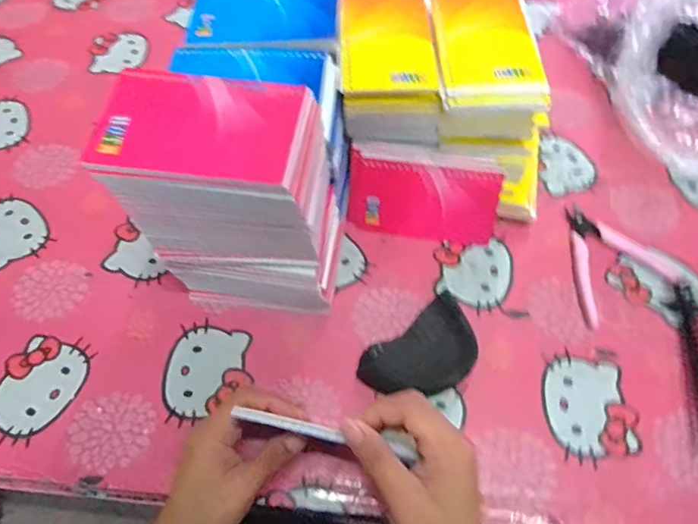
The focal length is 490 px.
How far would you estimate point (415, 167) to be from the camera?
44.5 centimetres

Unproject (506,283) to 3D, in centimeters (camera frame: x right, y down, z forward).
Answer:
(14.9, 2.0, 46.1)

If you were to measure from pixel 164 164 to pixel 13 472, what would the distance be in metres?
0.279

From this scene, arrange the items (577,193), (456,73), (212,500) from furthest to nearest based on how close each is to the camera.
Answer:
(577,193)
(456,73)
(212,500)

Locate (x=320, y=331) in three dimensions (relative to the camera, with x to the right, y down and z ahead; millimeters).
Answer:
(-24, 61, 446)

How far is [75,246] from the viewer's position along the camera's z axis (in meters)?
0.498

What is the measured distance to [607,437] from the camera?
39.4 centimetres

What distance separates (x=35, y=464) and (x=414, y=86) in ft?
1.394

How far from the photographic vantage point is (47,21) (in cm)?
66.6

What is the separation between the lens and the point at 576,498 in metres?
0.374

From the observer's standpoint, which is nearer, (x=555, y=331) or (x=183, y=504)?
(x=183, y=504)

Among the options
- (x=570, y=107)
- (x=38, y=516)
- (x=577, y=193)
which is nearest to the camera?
(x=577, y=193)

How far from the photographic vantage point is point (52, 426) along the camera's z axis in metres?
0.415

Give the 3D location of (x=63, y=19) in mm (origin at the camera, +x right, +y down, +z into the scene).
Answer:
(-385, -329, 669)

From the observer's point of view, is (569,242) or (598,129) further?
(598,129)

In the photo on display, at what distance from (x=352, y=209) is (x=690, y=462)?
0.350 m

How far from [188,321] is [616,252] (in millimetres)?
411

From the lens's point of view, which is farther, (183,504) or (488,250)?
(488,250)

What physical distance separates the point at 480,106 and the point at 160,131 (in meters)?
0.241

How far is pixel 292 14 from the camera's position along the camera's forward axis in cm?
43.0

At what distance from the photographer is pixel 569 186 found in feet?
1.685

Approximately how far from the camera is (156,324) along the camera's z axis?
450 mm

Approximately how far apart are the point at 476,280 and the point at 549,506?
19.1cm
